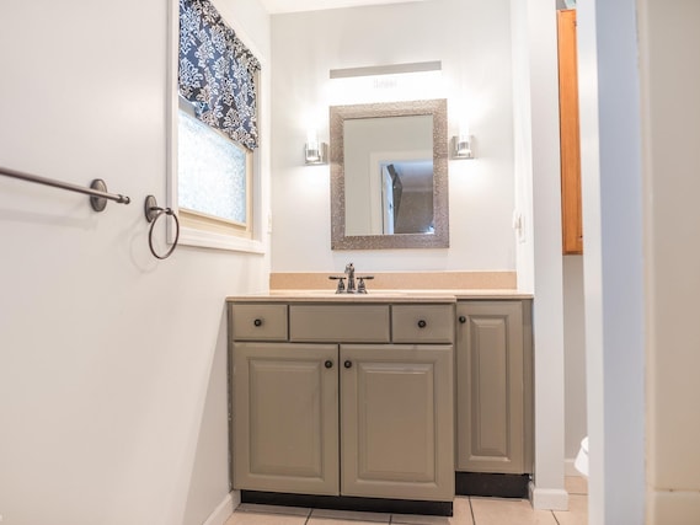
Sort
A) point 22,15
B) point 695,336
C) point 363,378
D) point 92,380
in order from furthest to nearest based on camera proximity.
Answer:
point 363,378, point 92,380, point 22,15, point 695,336

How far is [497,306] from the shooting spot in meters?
1.86

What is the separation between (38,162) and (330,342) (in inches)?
45.4

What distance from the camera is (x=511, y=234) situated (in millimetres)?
2259

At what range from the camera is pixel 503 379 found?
1.85 m

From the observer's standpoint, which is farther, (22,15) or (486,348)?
(486,348)

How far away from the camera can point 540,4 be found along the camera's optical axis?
184 centimetres

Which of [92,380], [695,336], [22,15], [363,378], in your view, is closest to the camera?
[695,336]

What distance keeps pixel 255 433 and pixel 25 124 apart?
1.37 metres

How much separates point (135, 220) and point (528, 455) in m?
1.82

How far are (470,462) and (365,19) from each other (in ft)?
7.84

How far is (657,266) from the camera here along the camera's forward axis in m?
0.56

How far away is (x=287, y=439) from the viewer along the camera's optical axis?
1.73 metres

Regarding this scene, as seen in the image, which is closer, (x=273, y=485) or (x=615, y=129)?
(x=615, y=129)

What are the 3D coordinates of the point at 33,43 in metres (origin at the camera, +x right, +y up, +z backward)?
(-0.67, 0.47, -0.90)

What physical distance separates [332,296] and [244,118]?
3.19 ft

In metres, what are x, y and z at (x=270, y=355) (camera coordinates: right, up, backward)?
(-0.34, -0.39, -1.77)

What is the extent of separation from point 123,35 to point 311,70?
1.41 metres

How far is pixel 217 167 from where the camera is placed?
1.91m

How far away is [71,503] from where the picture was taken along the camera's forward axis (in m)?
0.99

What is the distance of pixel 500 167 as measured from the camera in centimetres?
226

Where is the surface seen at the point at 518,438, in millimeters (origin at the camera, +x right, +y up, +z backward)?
(742, -774, -1835)

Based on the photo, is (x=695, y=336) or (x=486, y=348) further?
(x=486, y=348)
